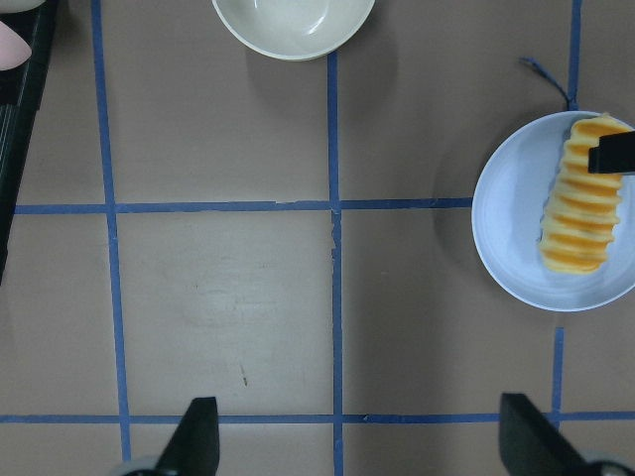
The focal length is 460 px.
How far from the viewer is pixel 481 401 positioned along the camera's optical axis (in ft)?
1.662

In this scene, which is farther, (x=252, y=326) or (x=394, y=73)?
(x=252, y=326)

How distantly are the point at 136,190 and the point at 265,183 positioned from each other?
0.137m

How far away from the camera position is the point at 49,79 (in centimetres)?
47.3

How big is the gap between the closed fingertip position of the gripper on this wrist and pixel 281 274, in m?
0.338

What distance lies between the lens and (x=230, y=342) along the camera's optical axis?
0.504 meters

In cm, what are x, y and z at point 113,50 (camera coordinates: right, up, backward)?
(-21.0, 19.4, -46.8)

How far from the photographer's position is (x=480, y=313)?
1.626 feet

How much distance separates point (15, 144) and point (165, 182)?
6.00 inches

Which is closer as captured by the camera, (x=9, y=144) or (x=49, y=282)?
(x=9, y=144)

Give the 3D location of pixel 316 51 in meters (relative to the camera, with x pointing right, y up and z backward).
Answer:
(-0.004, 0.174, -0.423)

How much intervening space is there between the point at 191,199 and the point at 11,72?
211mm

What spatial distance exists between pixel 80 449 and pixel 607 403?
59.4 centimetres

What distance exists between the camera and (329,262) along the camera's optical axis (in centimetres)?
49.1

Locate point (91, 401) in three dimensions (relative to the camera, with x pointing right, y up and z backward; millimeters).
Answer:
(-257, -182, -516)

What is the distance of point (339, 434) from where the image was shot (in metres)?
0.515

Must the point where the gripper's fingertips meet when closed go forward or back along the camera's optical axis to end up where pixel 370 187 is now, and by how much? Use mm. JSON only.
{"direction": "forward", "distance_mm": 320}

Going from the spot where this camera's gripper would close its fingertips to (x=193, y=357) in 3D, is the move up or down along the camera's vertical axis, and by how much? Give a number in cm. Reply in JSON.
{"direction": "down", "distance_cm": 7.2}

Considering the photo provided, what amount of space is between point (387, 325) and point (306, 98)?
0.255 metres

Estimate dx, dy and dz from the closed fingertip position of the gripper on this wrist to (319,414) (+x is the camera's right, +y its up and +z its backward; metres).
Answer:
(-0.013, -0.137, -0.352)

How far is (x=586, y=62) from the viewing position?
0.461 m

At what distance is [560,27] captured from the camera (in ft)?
1.497

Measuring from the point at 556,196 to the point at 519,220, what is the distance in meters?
0.042

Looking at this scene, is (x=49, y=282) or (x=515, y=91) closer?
(x=515, y=91)

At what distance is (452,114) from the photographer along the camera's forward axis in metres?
0.470
